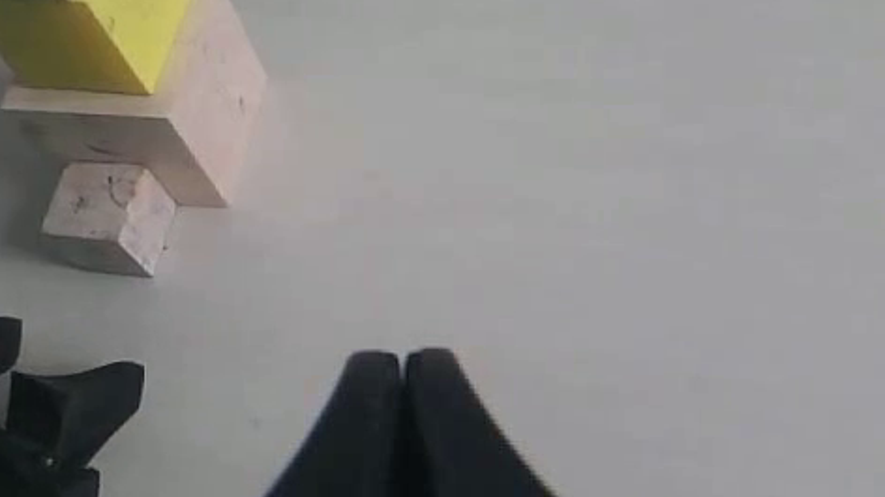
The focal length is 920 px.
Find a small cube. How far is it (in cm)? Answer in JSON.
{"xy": [107, 218], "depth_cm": 41.6}
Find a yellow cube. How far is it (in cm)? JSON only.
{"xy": [100, 40], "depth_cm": 35.8}
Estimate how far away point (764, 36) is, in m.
0.440
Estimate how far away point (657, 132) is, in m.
0.424
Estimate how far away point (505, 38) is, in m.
0.470
